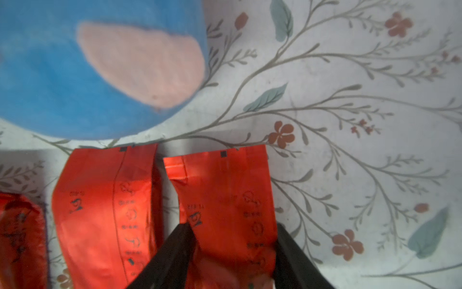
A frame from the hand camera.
(1) After a top-bottom mirror of this image, would the plush doll sit in the right or left half?
Solution: left
(2) Ignoring the half of the frame that the plush doll is missing from, which half remains to look at, right or left?
Solution: left
(3) Left or right: which direction should I push the bag at pixel 106,205 to close its gap with the photo's centre line?
Solution: right
